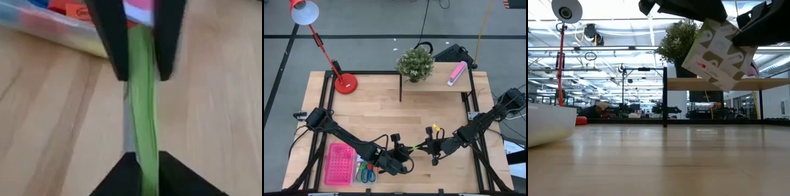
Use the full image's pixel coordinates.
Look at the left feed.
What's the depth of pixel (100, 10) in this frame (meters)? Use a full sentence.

From where the picture was taken, pixel (100, 10) is about 0.105 m away.

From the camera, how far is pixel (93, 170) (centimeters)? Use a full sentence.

The depth of pixel (93, 170) is 24.4 cm.

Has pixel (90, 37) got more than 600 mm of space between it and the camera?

no

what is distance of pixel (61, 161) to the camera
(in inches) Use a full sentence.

Measured from the camera, pixel (61, 161) is 9.5 in away.

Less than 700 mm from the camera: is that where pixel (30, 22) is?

yes

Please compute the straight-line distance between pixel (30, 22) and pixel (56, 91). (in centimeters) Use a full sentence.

Measured point to point, pixel (30, 22) and pixel (56, 91) are 8.1 cm apart.

